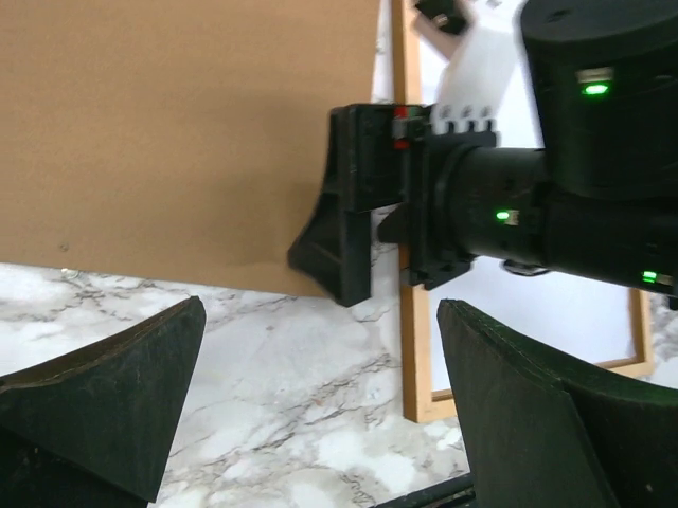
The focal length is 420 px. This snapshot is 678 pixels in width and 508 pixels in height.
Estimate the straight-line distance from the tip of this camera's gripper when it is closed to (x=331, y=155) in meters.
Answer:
0.09

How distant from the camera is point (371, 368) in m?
0.33

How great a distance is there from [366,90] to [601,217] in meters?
0.24

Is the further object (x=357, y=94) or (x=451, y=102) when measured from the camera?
(x=357, y=94)

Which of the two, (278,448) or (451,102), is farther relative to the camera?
(278,448)

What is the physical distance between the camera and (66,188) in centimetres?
25.0

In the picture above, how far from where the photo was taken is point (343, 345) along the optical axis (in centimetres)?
32.5

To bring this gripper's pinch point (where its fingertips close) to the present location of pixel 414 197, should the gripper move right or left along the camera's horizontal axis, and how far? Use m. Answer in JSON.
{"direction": "right", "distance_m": 0.043}

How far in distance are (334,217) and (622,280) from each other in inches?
5.37

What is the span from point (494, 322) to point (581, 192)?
0.219 feet

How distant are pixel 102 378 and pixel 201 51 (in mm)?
272

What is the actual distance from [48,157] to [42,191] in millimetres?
21

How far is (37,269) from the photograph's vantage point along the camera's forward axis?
24.1cm

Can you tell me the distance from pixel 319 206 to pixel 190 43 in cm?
16.2

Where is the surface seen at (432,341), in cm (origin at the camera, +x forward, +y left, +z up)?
(36.1, -7.9, -7.2)

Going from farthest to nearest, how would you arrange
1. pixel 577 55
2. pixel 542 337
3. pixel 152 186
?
pixel 542 337 > pixel 152 186 > pixel 577 55

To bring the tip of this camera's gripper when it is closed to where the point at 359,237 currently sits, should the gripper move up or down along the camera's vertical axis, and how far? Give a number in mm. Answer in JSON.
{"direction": "up", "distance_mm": 30}

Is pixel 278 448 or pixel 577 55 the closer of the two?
pixel 577 55

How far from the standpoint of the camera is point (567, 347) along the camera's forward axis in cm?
44.0

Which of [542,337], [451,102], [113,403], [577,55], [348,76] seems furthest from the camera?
[542,337]

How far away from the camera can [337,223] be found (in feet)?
0.74

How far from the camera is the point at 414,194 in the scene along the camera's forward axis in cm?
21.1

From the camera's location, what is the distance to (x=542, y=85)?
5.06 inches

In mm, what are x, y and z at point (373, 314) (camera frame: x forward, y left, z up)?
(339, -26, -45)

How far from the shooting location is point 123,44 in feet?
0.88

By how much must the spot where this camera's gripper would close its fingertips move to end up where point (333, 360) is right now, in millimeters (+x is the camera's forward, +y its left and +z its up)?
(171, 0, -59)

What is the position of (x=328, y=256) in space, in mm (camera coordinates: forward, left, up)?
(237, 7, 1)
